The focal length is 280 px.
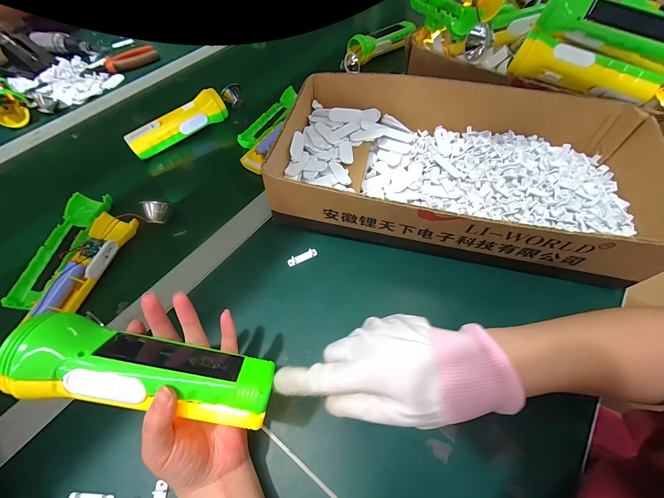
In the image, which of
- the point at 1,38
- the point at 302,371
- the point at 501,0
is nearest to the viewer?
the point at 302,371

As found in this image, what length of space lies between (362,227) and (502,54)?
0.35 metres

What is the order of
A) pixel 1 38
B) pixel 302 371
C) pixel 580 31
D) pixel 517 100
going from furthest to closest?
1. pixel 1 38
2. pixel 517 100
3. pixel 580 31
4. pixel 302 371

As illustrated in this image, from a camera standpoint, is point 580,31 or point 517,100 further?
point 517,100

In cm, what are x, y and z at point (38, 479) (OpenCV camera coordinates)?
(-24.9, 19.6, 24.1)

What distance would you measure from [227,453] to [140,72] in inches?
30.28

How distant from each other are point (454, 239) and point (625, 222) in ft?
0.64

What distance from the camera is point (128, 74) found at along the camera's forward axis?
621 mm

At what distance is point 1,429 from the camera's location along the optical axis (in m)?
0.27

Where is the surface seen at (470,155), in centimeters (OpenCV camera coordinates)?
(19.4, -13.1, 39.8)

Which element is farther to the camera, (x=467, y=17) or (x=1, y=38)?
(x=1, y=38)

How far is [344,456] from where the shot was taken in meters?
0.25

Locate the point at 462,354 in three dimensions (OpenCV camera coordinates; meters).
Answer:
(0.083, 0.068, 0.182)

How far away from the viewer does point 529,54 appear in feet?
1.19

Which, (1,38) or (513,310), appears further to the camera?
(1,38)

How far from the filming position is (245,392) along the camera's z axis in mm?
193

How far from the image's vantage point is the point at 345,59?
1.859ft

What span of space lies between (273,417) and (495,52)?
1.881ft

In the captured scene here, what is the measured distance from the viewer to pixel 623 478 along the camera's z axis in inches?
7.75

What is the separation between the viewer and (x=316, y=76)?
1.327 ft

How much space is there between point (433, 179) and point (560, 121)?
0.24m

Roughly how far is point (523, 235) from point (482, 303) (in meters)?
0.10

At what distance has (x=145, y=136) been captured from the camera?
456 millimetres
